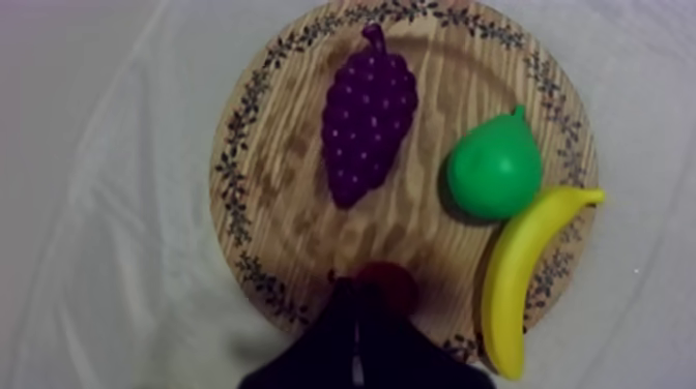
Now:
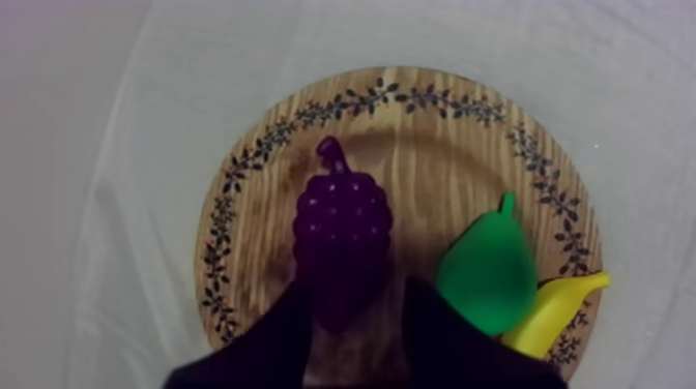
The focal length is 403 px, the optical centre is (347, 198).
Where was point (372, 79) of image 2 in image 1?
out of view
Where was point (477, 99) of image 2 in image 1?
[502, 27]
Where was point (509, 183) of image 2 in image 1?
[521, 99]
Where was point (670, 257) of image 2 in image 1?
[658, 200]
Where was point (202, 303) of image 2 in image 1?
[214, 168]
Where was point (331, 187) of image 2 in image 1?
[371, 60]
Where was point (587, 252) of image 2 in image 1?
[585, 172]
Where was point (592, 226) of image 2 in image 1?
[591, 149]
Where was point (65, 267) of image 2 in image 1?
[78, 131]
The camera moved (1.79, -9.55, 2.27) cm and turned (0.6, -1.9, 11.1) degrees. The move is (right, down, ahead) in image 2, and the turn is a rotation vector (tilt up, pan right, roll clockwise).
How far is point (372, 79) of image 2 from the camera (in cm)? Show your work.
Match in image 1: out of view, so can't triangulate
Depth ≈ 30.0 cm
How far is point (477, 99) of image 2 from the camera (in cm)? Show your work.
Match in image 1: (502, 27)
Lens distortion: too large to triangulate
Depth ≈ 28.0 cm
